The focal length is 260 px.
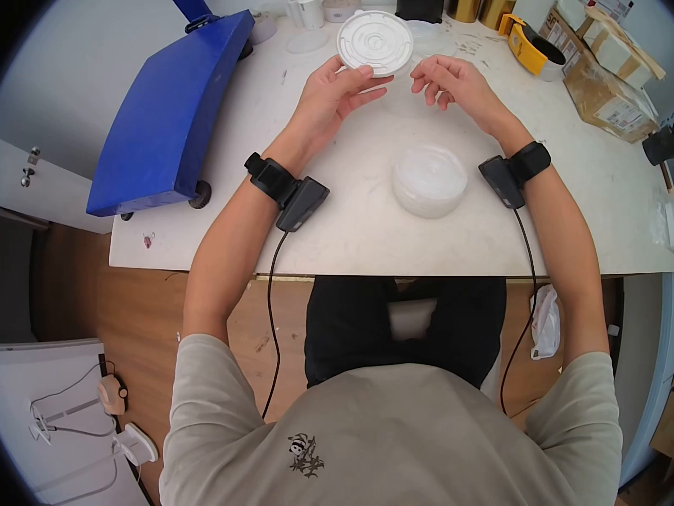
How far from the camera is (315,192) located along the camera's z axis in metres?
0.289

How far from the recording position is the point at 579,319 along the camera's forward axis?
18.6 cm

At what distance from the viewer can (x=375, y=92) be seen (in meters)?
0.282

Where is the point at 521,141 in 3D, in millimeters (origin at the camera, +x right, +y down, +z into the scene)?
(207, -131, 220)

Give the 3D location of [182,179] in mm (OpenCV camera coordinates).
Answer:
(-197, -93, 278)

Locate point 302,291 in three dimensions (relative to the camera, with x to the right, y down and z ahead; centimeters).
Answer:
(-14.1, 15.7, 104.0)

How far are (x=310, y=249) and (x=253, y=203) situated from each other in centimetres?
9.2

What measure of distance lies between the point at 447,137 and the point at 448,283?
0.343 m

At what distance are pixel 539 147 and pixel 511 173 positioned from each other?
0.051 metres

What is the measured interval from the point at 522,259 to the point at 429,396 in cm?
23.0

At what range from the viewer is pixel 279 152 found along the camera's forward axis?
0.891ft

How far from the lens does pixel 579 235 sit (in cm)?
20.0

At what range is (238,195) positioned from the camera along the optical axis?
0.920 ft

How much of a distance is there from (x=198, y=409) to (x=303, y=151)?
11.46 inches

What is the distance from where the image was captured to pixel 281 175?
10.85 inches

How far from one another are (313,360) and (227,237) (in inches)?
14.81

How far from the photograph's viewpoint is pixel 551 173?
212mm

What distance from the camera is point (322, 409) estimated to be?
302mm
